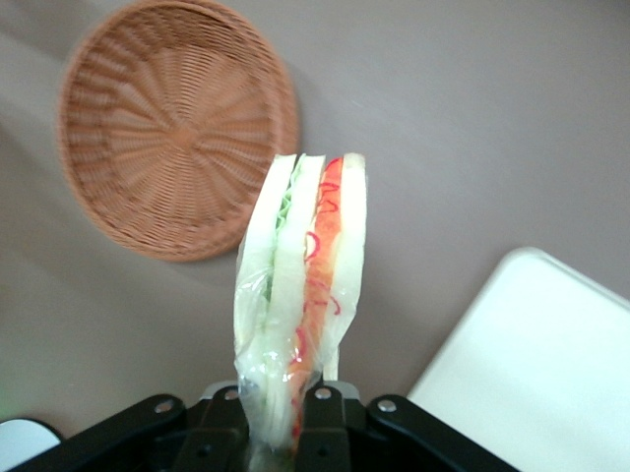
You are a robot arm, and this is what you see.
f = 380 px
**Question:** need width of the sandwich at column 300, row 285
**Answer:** 4.7 centimetres.

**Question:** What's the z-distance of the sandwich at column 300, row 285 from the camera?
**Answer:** 14.6 centimetres.

